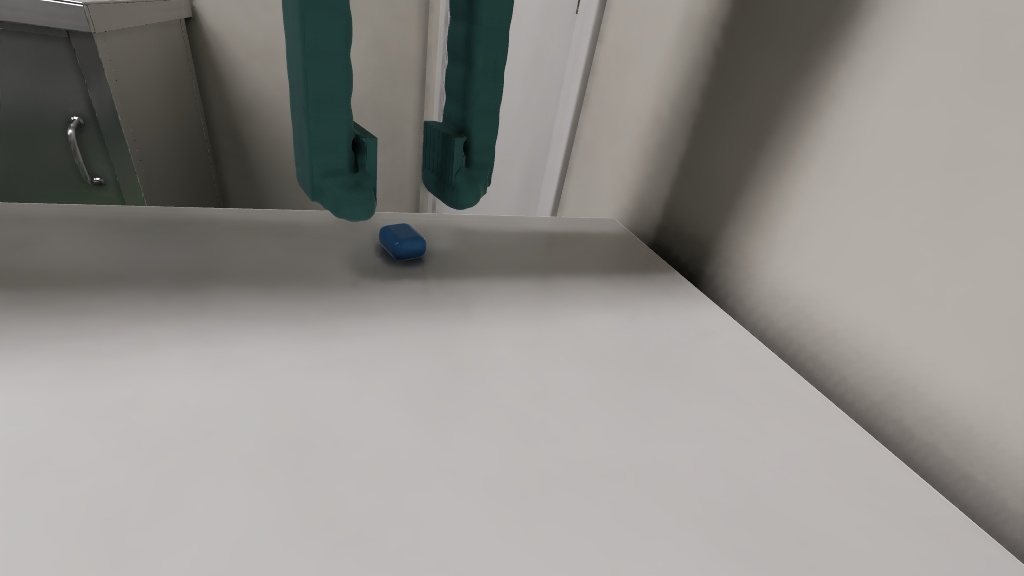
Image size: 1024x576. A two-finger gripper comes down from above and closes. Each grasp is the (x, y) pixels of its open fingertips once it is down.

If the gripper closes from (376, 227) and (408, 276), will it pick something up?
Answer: Yes

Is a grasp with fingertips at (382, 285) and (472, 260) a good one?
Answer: No

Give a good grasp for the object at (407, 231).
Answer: [[368, 255], [429, 242]]

